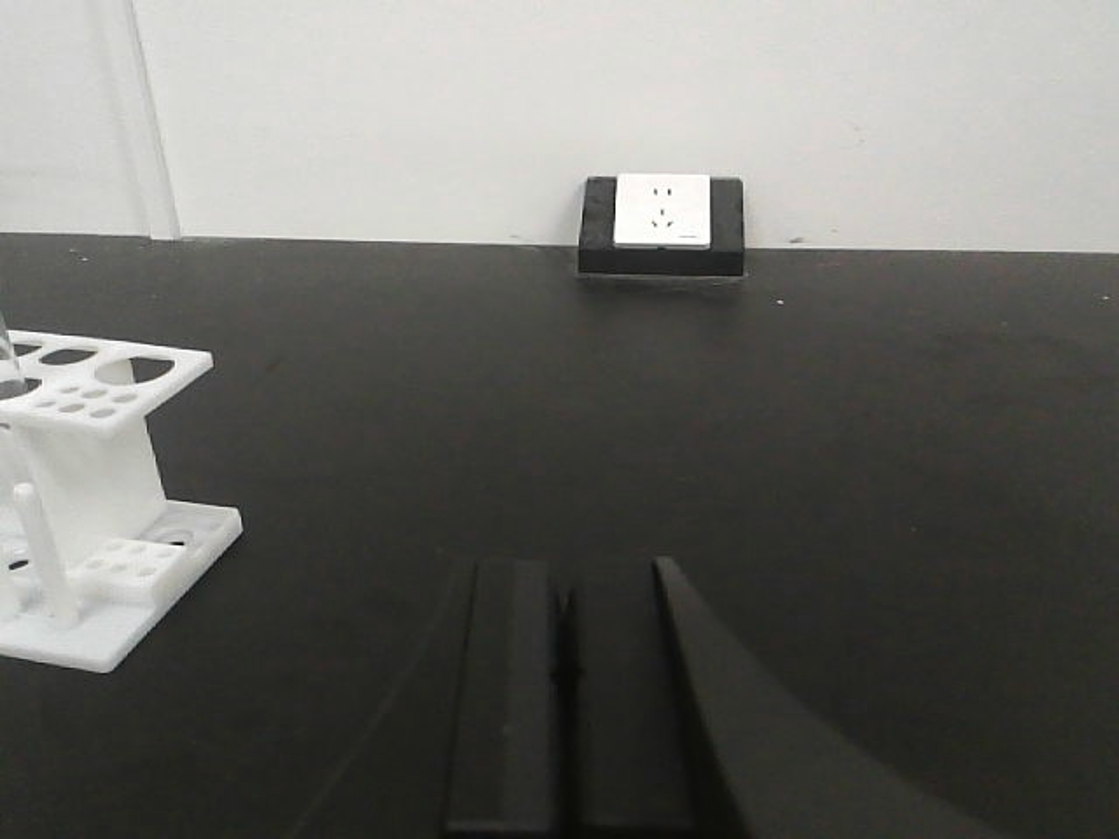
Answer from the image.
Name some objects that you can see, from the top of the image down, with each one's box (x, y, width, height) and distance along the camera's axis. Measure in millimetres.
black electrical outlet box: [579, 177, 166, 99], 779 mm
clear plastic tube: [0, 313, 28, 87], 357 mm
white plastic tube rack: [0, 330, 241, 343], 377 mm

